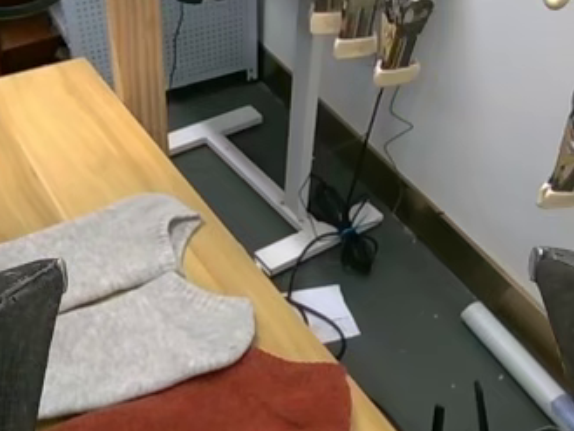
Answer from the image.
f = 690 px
- I'm checking: the point at <68, 95> further than 30 cm from the camera? (yes/no)
= Yes
- camera to the point at <42, 297> distance pls
I need it in cm. Number only.
= 9.4
- Now determine: the point at <281, 321> or the point at <318, 224>, which is farther from the camera?
= point at <318, 224>
- Of the point at <410, 30> and the point at <281, 239>, which is a longer way from the camera?
= point at <281, 239>
- In three-dimensional space, how far apart are the point at <42, 297> and the point at <281, 239> (cm)? Number only.
= 134.6
- Give me the depth of the point at <499, 325>. I need it in cm. Number only.
= 126.8
